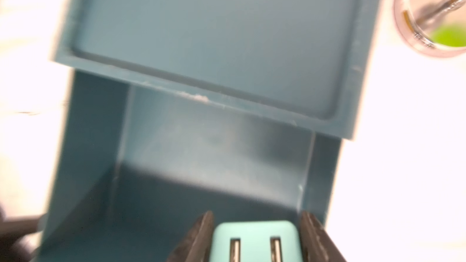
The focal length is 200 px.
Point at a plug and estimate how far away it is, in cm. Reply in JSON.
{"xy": [256, 258], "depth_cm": 7.2}
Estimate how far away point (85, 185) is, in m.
0.15
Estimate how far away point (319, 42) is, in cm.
11.3
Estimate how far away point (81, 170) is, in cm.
14.7
